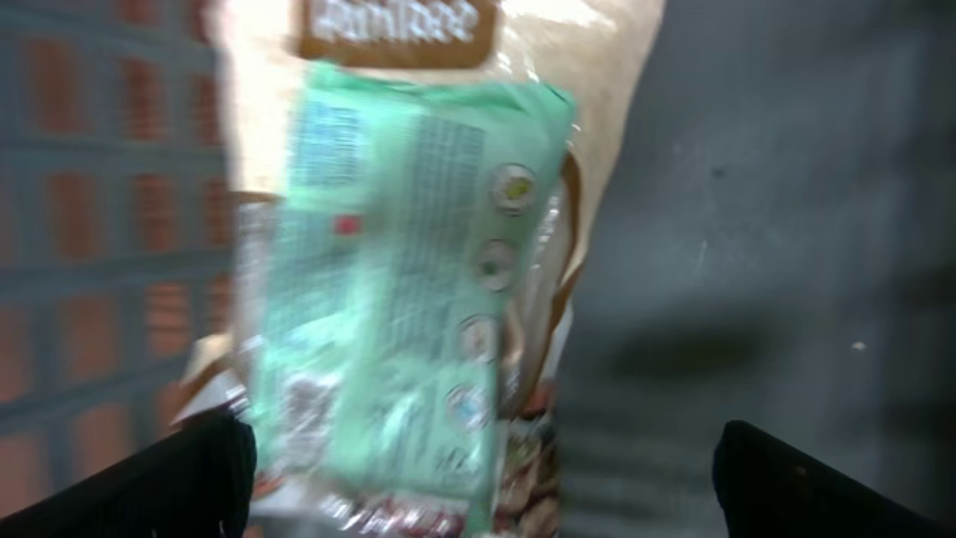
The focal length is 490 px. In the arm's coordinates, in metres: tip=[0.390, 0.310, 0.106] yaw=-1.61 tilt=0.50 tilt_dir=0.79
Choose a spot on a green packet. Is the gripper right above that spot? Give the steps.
Green packet: pixel (426, 162)
Where the gripper would land: (545, 360)
Error right in the picture ≈ -0.026 m
Error up in the picture ≈ 0.057 m
Picture right, in the arm's axes = (cos(yaw), sin(yaw)) = (cos(-1.61), sin(-1.61)) = (-0.039, -0.999)
Picture up, in the arm's axes = (-sin(yaw), cos(yaw)) = (0.999, -0.039)
Move = error right × picture right + error up × picture up = -0.026 × (-0.039, -0.999) + 0.057 × (0.999, -0.039) = (0.058, 0.024) m
New position = tip + move = (0.390, 0.310) + (0.058, 0.024) = (0.448, 0.334) m
Length of the move = √(0.058² + 0.024²) = 0.063 m
Lined up (within 0.02 m)? 0.063 ≥ 0.02, so no
